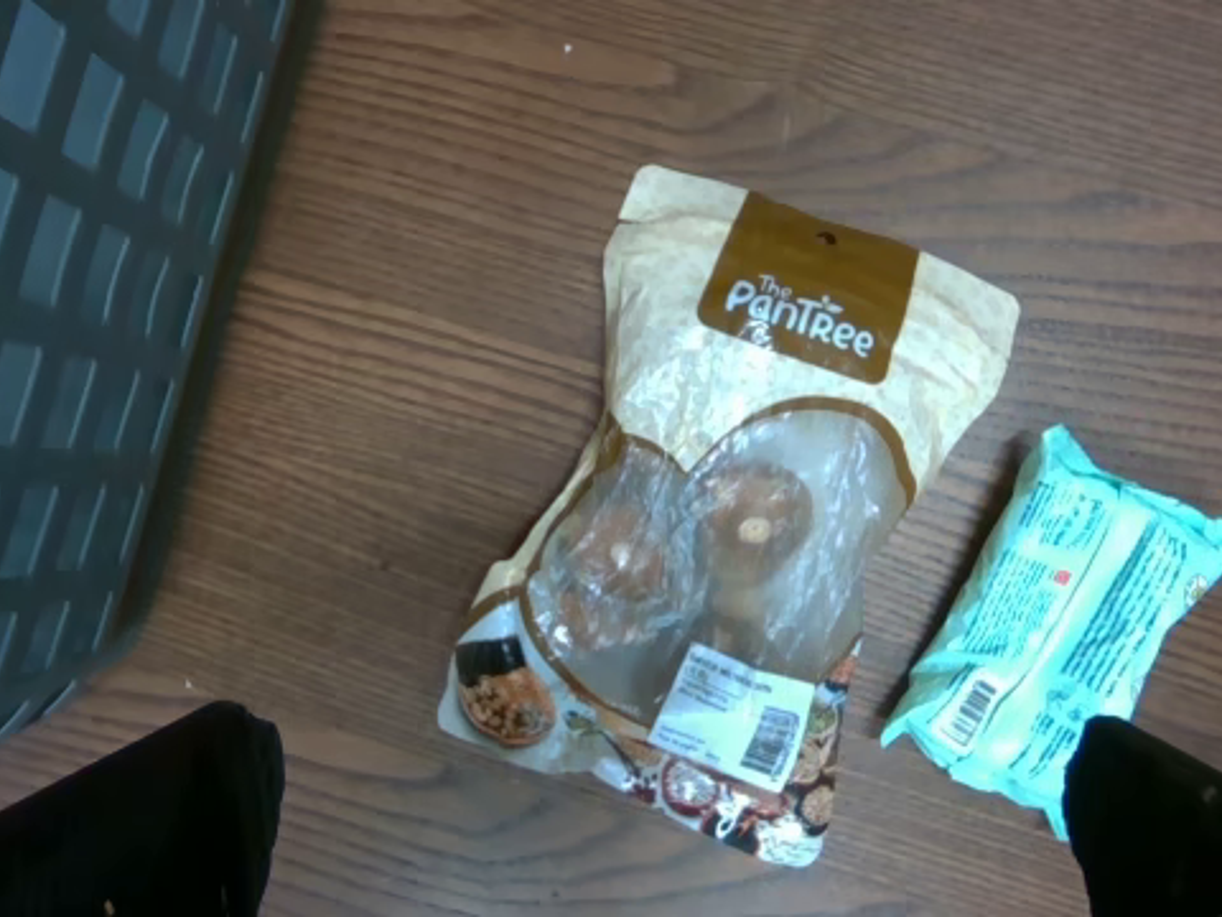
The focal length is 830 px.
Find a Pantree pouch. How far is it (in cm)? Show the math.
Pixel: (805, 345)
Endpoints: (621, 789), (837, 226)
Apparent span = sqrt((837 - 621)^2 + (789 - 226)^2) = 603 px
Real span: about 21.7 cm
Distance from the camera = focal length * real span / apparent span = 830 * 21.7 / 603 = 29.9 cm
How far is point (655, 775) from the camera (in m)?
0.282
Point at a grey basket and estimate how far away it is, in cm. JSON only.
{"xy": [64, 138], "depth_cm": 19.4}
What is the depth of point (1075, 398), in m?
0.314
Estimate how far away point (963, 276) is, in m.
0.311
